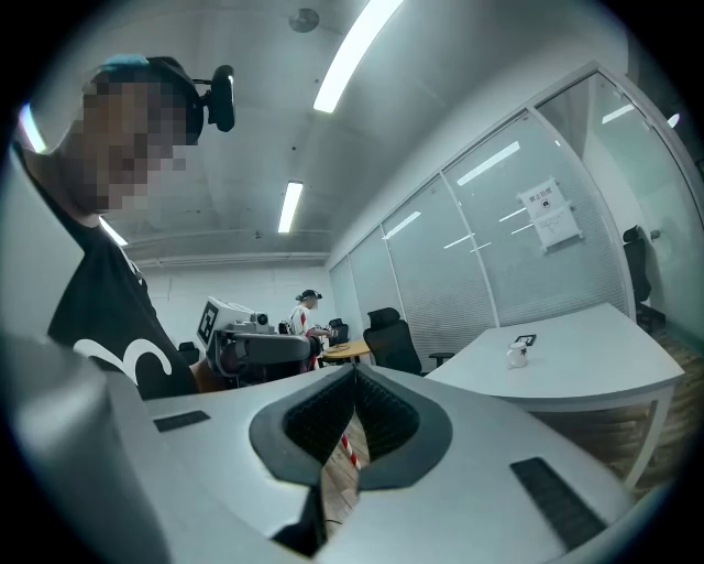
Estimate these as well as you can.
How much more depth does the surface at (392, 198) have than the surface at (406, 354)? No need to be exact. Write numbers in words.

Sixty-six centimetres.

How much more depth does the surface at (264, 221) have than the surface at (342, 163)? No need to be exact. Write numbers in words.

Ninety-five centimetres.

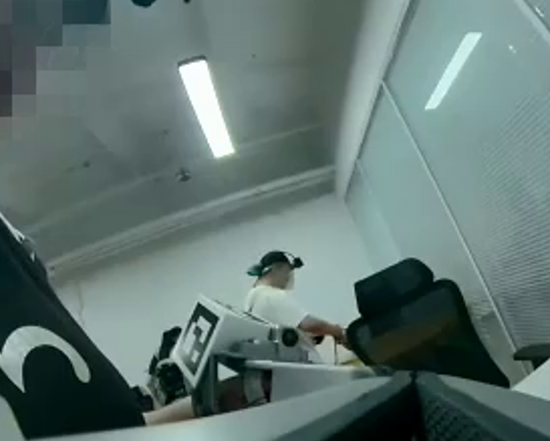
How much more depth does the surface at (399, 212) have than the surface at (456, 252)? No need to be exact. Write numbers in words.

Sixty-seven centimetres.

